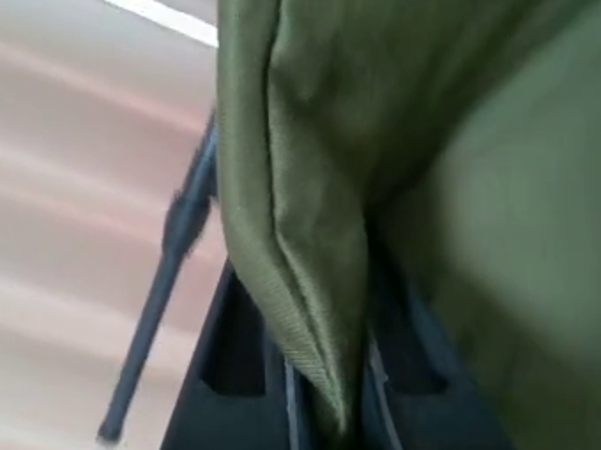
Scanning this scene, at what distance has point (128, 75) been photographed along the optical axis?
726mm

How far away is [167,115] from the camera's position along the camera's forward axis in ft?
2.460

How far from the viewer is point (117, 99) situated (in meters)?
0.731

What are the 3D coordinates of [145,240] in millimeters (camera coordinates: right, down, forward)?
(-222, 24, 810)

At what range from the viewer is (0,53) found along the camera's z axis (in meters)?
0.690

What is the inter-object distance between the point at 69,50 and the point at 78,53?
11 mm

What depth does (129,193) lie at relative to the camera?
781mm

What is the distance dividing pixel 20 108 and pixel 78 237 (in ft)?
0.623

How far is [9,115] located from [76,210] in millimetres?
151

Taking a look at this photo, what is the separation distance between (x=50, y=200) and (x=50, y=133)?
95mm

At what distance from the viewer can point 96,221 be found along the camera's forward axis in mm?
789

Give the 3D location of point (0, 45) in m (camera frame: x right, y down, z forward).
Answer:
(-0.369, -0.222, 0.686)

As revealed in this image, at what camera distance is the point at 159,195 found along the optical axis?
0.787 meters

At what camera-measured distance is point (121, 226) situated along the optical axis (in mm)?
798

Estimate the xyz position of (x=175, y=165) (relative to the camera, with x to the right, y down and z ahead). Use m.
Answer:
(-0.170, -0.081, 0.776)

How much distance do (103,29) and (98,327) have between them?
0.417m

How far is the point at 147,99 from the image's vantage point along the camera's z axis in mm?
739
